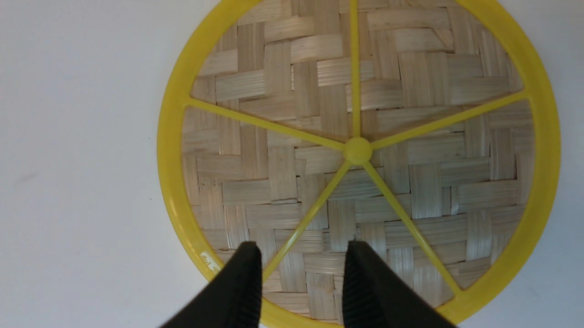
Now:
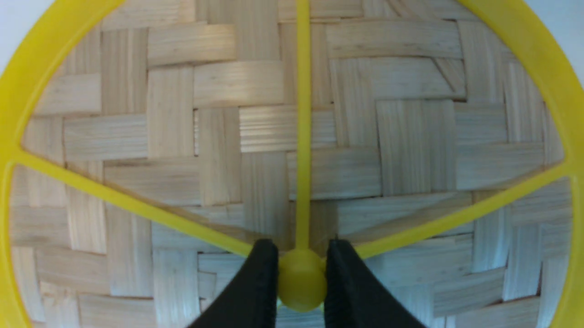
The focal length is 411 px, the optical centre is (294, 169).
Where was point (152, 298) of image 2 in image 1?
[268, 178]
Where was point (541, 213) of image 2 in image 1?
[510, 121]
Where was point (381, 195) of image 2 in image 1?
[403, 107]
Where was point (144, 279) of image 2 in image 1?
[263, 167]
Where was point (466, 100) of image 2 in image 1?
[454, 52]
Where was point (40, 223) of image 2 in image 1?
[201, 139]
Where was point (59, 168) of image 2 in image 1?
[213, 105]
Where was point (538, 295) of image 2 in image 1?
[515, 178]
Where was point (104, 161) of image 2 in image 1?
[239, 99]
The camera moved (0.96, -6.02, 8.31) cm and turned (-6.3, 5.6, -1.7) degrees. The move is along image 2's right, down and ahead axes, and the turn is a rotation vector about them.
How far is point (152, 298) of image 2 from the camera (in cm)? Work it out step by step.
Same point in image 1: (268, 178)
Lens distortion: small
Without the rotation = (268, 178) rotated by (6.3, -5.6, 1.7) degrees = (227, 131)
Shift in y = 131 - 298 = -167 px
Pixels from centre = 131 - 169 = -38 px
Depth = (focal length * move down - pixels from centre * move ahead) / shift = (411 * (-6.02) - (-38) * 8.31) / (-167) = (-2474.22 - (-315.78)) / (-167) = -2158.44 / (-167) = 12.9 cm
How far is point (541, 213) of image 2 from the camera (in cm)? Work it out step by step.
Same point in image 1: (510, 121)
Lens distortion: small
Without the rotation = (510, 121) rotated by (6.3, -5.6, 1.7) degrees = (466, 83)
Shift in y = 83 - 213 = -130 px
Pixels from centre = 83 - 169 = -86 px
Depth = (focal length * move down - pixels from centre * move ahead) / shift = (411 * (-6.02) - (-86) * 8.31) / (-130) = (-2474.22 - (-714.66)) / (-130) = -1759.56 / (-130) = 13.5 cm
